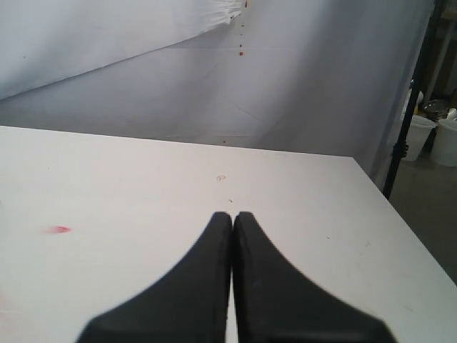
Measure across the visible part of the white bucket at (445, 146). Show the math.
Actual size ~ 33.5 cm
Edge pixels: (443, 119), (443, 165)
Apparent size = 165 - 119 = 46 px
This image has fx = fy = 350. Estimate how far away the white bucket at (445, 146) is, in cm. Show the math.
Depth = focal length * actual size / apparent size = 350 * 33.5 / 46 = 254.9 cm
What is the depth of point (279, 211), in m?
0.520
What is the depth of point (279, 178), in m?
0.612
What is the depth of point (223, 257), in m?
0.085
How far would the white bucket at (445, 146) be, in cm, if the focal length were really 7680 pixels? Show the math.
Depth = focal length * actual size / apparent size = 7680 * 33.5 / 46 = 5593.0 cm
